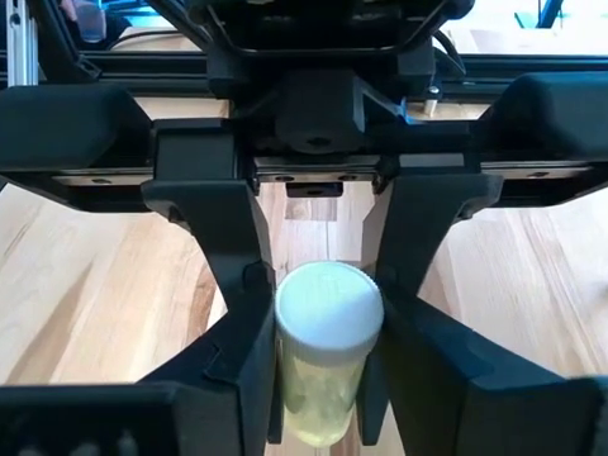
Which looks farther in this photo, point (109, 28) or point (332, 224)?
point (109, 28)

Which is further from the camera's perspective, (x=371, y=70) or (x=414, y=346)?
(x=371, y=70)

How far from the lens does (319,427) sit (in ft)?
0.391

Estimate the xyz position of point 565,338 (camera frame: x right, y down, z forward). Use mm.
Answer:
(173, 73, 275)

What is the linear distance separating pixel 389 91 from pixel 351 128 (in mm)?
22

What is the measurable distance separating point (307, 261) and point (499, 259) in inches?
5.78

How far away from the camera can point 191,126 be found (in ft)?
0.351

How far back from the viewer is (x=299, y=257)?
1.046 feet

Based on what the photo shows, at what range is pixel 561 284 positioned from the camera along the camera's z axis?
0.992 feet

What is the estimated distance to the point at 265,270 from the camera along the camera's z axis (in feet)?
0.403

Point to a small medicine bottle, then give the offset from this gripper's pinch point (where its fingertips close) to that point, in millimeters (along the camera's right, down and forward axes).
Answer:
(322, 342), offset (-3, 5, -21)

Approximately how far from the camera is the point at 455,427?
2.44 inches

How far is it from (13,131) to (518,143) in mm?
129

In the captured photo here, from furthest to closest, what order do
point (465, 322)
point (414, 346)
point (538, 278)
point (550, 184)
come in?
point (538, 278), point (465, 322), point (550, 184), point (414, 346)

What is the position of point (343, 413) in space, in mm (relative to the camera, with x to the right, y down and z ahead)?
(11, 52, 115)

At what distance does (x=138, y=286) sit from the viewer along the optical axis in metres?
0.302

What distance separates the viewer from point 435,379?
0.068 m

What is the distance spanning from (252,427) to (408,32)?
0.095 m
